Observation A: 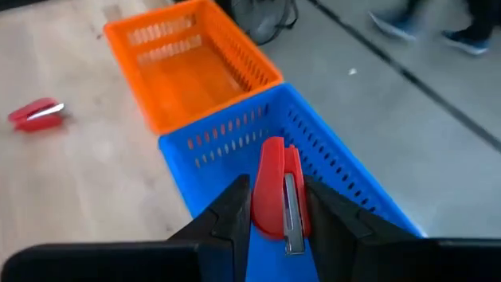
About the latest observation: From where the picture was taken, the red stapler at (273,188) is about 3.8 inches away.
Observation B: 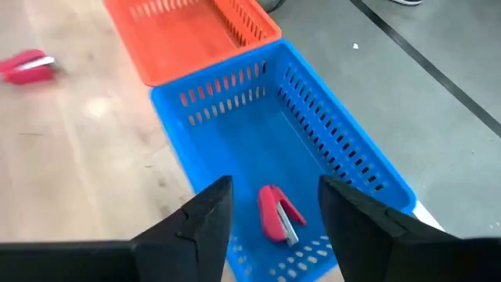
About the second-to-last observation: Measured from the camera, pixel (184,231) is 2.5 inches away.
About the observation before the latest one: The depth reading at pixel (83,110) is 10.5 inches.
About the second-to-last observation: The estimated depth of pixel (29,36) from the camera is 12.9 inches.
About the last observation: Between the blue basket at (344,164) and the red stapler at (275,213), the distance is 2.5 inches.
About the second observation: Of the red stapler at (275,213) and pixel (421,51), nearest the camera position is the red stapler at (275,213).
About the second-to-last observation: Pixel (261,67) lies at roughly 9.2 inches from the camera.
